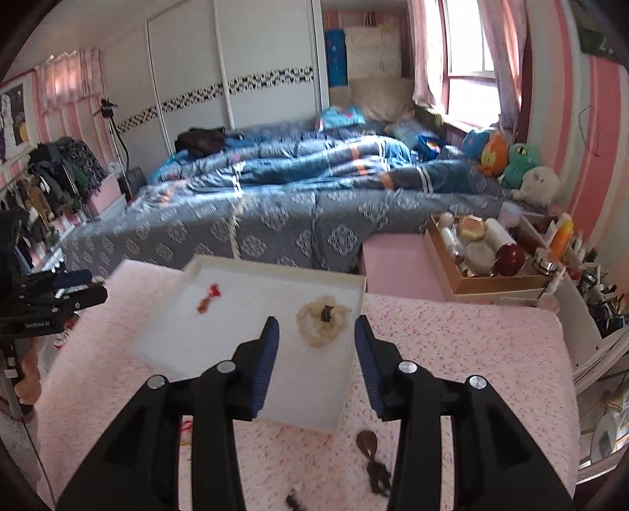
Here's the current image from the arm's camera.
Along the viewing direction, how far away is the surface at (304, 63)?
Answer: 177.1 centimeters.
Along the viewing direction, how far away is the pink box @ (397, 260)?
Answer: 57.1 centimeters.
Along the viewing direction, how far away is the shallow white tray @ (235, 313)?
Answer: 37.3 centimeters.
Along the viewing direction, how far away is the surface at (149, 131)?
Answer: 220.0 centimeters.
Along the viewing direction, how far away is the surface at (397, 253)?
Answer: 59.0 centimeters.
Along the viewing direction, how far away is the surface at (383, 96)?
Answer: 180.2 centimeters.
